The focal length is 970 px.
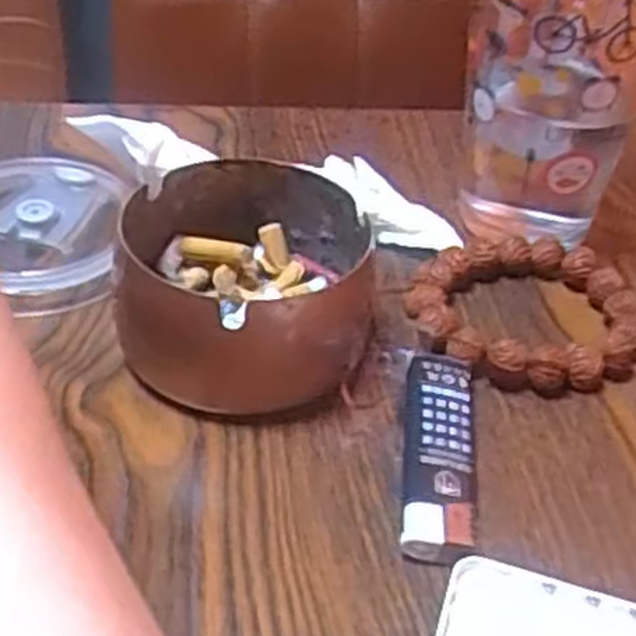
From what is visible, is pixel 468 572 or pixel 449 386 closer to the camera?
pixel 468 572

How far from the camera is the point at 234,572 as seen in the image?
274 millimetres

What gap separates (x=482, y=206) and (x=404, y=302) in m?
0.091

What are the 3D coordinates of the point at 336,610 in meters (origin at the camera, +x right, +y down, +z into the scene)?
(0.005, 0.081, 0.268)

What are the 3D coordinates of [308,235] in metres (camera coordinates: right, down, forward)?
(-0.004, -0.031, 0.368)

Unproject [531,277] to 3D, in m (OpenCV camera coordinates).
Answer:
(0.087, -0.016, 0.389)

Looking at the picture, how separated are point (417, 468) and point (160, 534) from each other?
79 millimetres

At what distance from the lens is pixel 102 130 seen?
362 millimetres

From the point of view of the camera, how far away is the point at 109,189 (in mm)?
401

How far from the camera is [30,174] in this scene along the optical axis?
0.400m

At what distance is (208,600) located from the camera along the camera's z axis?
0.268 m

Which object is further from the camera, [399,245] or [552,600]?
[399,245]

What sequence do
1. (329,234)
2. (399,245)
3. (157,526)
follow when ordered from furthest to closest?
(399,245) > (329,234) > (157,526)

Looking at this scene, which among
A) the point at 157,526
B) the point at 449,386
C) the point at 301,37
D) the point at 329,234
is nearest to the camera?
the point at 157,526

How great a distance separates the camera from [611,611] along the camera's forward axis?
0.839 feet

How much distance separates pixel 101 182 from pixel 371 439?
165 mm

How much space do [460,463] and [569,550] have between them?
0.135ft

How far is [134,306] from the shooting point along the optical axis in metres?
0.311

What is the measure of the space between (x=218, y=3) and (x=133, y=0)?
9.8 cm

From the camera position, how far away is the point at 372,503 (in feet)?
0.967

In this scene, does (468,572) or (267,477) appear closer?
(468,572)

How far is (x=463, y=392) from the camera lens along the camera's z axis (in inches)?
12.63

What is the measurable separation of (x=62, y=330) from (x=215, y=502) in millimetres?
99
